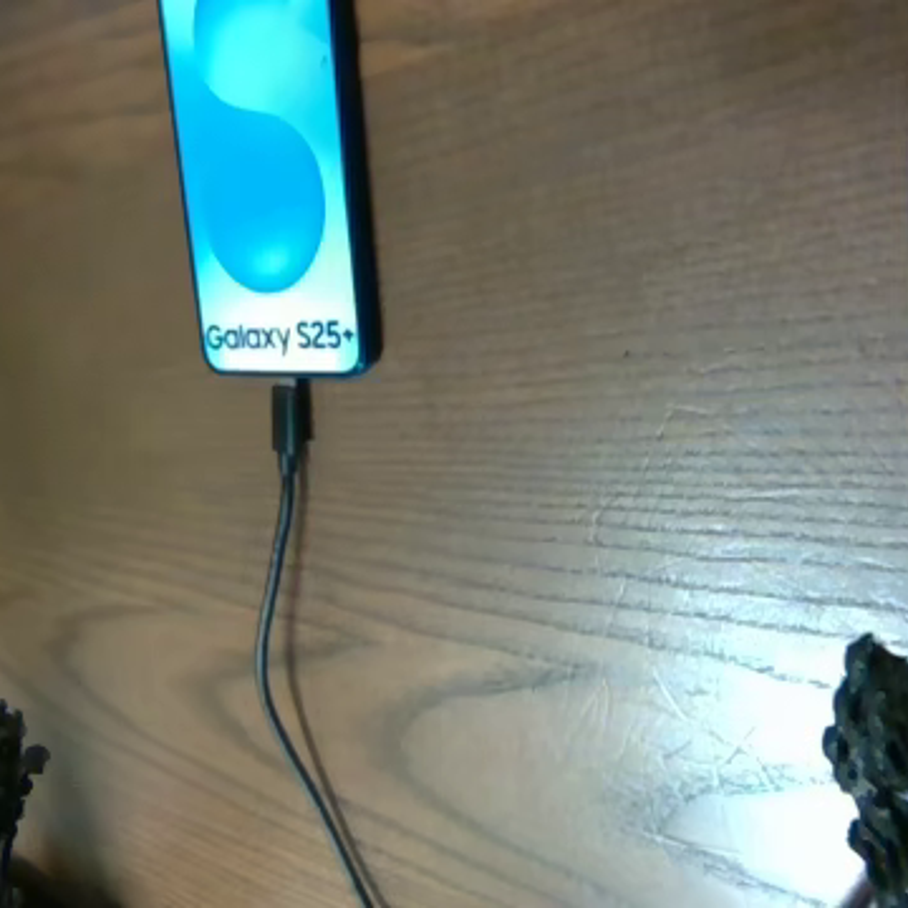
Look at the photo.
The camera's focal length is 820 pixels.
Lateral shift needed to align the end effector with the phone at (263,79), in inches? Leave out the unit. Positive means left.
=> 1.6
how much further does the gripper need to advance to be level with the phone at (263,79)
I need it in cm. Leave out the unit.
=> 19.8
